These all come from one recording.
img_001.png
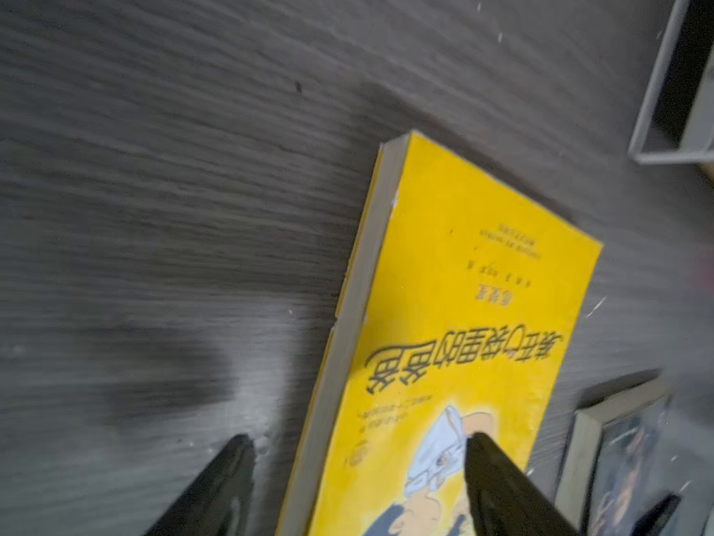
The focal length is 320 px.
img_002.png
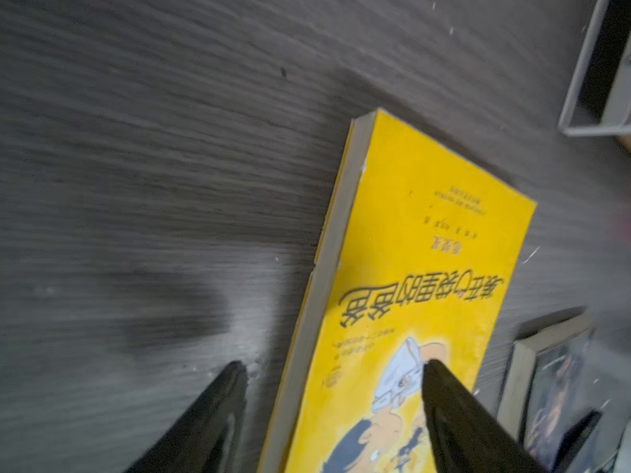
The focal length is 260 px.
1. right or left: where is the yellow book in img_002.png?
right
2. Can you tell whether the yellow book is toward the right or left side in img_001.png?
right
